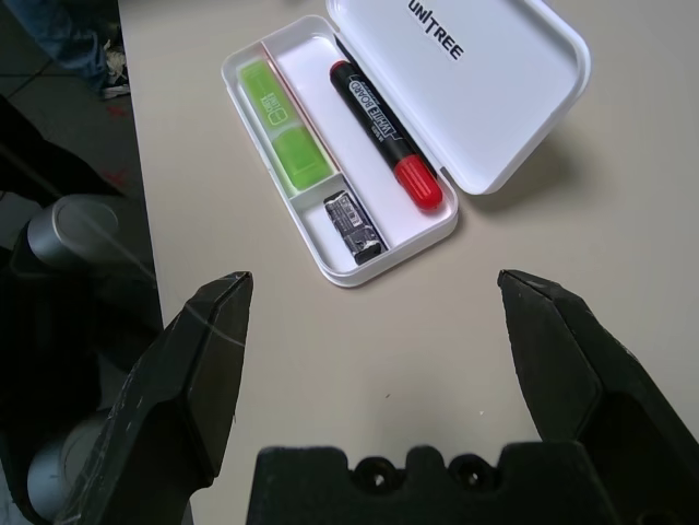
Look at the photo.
1. Give me the range from the camera to pixel (519, 170).
[a] 113 millimetres
[b] 542 millimetres
[c] 1184 millimetres
[d] 248 millimetres
[d]
2. Can you tell me which is farther away, pixel (158, 67) or pixel (342, 178)?
[a] pixel (342, 178)
[b] pixel (158, 67)
[b]
3. 600 millimetres — is pixel (372, 41) closer than that to the camera?
[a] Yes
[b] No
[a]
4. How much distance separates the camera from pixel (277, 461)?
[a] 62 millimetres
[b] 38 millimetres
[a]
5. Report the point-to-point distance between pixel (342, 178) and pixel (519, 170).
[a] 190 millimetres
[b] 349 millimetres
[c] 103 millimetres
[d] 56 millimetres
[c]
6. What's the distance to pixel (196, 413) from the camera position?
[a] 182 millimetres
[b] 50 millimetres
[c] 77 millimetres
[d] 118 millimetres
[c]
7. Estimate the true distance between pixel (372, 41) and pixel (158, 67).
[a] 175 millimetres
[b] 97 millimetres
[a]
